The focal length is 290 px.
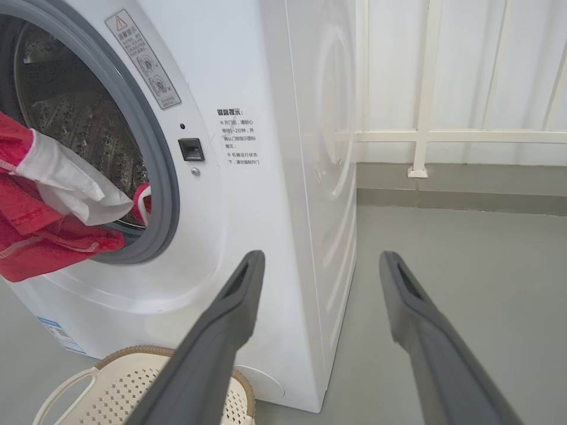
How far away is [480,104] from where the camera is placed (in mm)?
1031

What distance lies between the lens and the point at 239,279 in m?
0.095

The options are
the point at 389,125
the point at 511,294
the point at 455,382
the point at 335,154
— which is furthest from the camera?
the point at 389,125

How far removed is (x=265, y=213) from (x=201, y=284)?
0.551 feet

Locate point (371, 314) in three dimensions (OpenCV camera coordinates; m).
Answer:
(0.210, 0.244, 0.660)

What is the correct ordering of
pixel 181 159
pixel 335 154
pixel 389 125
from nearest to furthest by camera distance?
pixel 181 159
pixel 335 154
pixel 389 125

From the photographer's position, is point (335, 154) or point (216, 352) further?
point (335, 154)

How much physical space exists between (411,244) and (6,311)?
123.7 centimetres

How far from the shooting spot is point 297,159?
284 millimetres

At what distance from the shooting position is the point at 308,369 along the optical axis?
1.311 ft

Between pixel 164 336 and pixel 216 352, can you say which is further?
pixel 164 336

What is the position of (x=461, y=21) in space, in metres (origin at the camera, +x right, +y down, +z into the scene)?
(0.601, -0.650, 0.955)

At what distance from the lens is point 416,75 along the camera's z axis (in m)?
1.061

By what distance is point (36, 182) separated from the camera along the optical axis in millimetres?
306

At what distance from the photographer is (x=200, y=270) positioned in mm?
386

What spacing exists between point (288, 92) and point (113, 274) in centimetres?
39.4

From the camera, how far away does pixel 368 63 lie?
110.7 centimetres

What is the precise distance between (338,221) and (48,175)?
38.6 cm

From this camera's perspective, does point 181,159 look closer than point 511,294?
Yes

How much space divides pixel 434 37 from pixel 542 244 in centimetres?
72.6

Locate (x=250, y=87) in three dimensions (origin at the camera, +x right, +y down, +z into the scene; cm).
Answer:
(-2.4, -9.4, 23.0)

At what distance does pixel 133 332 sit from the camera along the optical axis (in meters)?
0.505

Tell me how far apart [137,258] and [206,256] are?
0.120m
